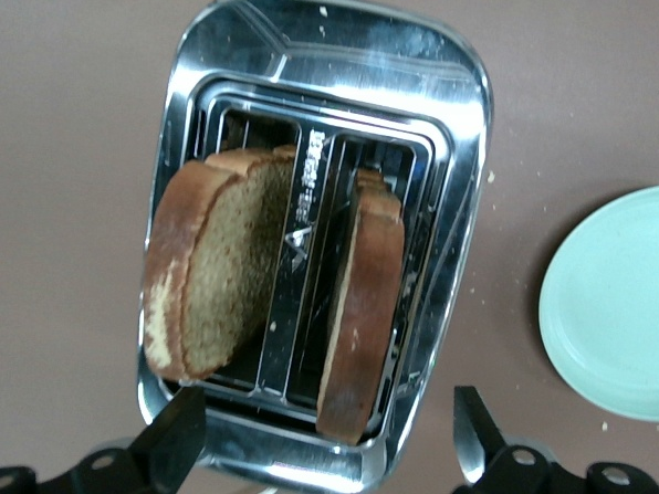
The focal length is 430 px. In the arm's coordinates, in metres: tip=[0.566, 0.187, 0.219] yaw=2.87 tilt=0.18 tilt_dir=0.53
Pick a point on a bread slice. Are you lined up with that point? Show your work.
Bread slice: at (362, 311)
Going straight down, the gripper lands at: (330, 394)
Gap right in the picture ≈ 0.012 m
Gap up in the picture ≈ 0.035 m
Picture right, in the arm's axes = (cos(yaw), sin(yaw)) = (cos(2.87), sin(2.87)) = (-0.963, 0.268)
Picture up, in the arm's axes = (-sin(yaw), cos(yaw)) = (-0.268, -0.963)
Move = gap right × picture right + gap up × picture up = 0.012 × (-0.963, 0.268) + 0.035 × (-0.268, -0.963) = (-0.021, -0.030) m
Target = tip + move = (0.566, 0.187) + (-0.021, -0.030) = (0.545, 0.157) m
Length of the move = √((-0.021)² + (-0.030)²) = 0.037 m
Lined up (within 0.02 m)? 0.037 ≥ 0.02, so no
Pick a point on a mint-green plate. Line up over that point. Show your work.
Mint-green plate: at (623, 311)
Going straight down, the gripper lands at: (330, 394)
Gap right in the picture ≈ 0.208 m
Gap up in the picture ≈ -0.050 m, after correcting for the viewing angle (in raw pixels, the point is above the landing spot)
Picture right, in the arm's axes = (cos(yaw), sin(yaw)) = (cos(2.87), sin(2.87)) = (-0.963, 0.268)
Picture up, in the arm's axes = (-sin(yaw), cos(yaw)) = (-0.268, -0.963)
Move = gap right × picture right + gap up × picture up = 0.208 × (-0.963, 0.268) + (-0.050) × (-0.268, -0.963) = (-0.187, 0.104) m
Target = tip + move = (0.566, 0.187) + (-0.187, 0.104) = (0.379, 0.291) m
Length of the move = √((-0.187)² + 0.104²) = 0.214 m
Lined up before the move (within 0.02 m)? 0.214 ≥ 0.02, so no
